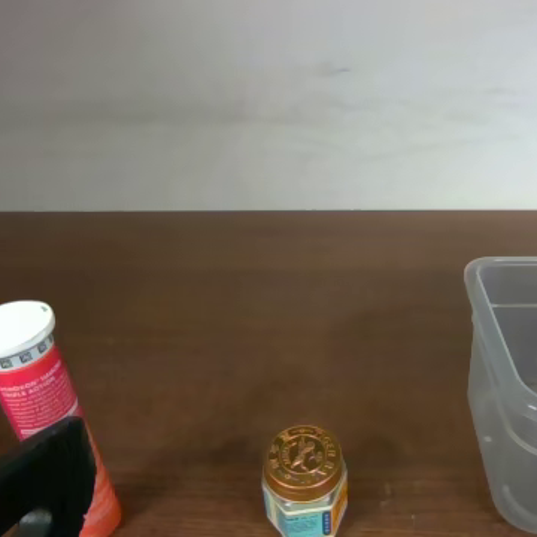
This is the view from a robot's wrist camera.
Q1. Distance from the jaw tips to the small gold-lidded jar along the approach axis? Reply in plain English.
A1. 9.9 centimeters ahead.

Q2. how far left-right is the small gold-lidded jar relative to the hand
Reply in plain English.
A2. From here, 1.2 centimeters left.

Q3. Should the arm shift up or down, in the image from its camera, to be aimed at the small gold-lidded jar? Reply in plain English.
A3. Down from the camera's view.

